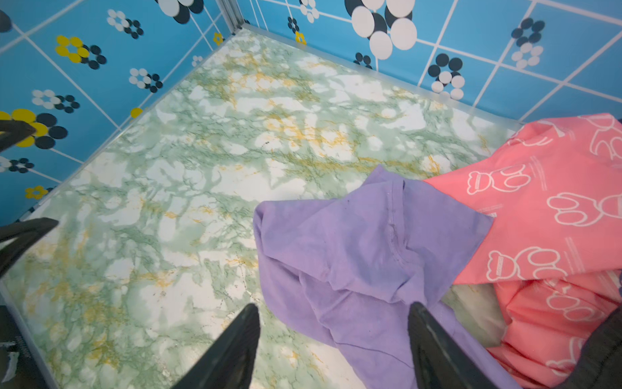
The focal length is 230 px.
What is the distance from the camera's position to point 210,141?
49.6 cm

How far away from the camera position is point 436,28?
1.228 ft

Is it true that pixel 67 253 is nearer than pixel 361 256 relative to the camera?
No

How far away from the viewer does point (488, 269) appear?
0.25 m

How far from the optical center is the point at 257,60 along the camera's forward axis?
581 mm

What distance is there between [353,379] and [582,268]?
0.891 feet

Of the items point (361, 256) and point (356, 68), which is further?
point (356, 68)

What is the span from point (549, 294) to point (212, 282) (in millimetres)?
431

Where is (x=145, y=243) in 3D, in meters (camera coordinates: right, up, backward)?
(-0.287, -0.080, -0.424)

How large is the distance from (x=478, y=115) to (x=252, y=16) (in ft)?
2.15

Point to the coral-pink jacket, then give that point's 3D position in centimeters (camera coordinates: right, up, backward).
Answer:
(549, 206), at (26.5, -1.3, -22.6)

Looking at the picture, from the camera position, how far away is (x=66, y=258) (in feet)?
1.45

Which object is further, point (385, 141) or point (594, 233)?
point (385, 141)

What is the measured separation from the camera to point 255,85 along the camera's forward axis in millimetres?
542

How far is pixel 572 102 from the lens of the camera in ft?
1.06

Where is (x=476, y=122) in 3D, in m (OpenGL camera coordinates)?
(0.309, 0.125, -0.387)

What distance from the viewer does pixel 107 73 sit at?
21.54 inches

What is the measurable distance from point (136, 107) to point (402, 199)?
700 millimetres
